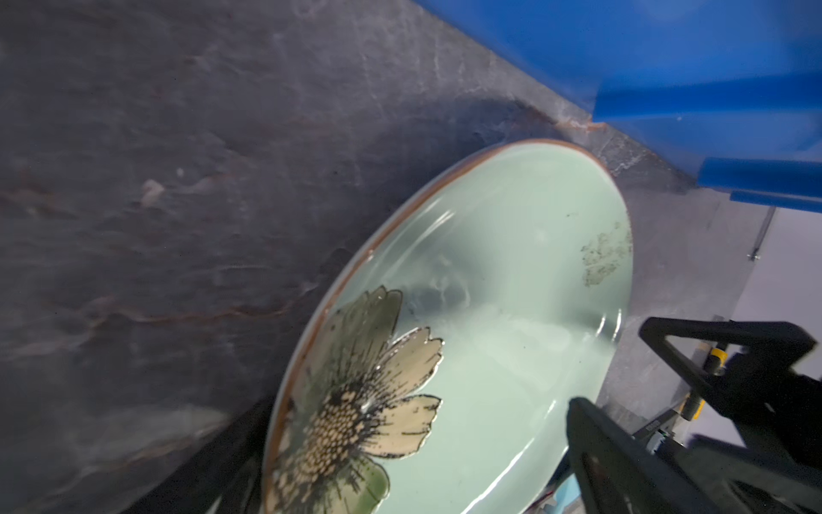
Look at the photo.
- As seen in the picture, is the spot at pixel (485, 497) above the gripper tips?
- No.
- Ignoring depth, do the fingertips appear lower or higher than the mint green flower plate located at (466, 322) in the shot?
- The fingertips are lower in the shot.
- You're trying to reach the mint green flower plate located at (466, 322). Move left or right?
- Hmm, right.
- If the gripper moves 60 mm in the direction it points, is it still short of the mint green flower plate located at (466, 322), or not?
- no
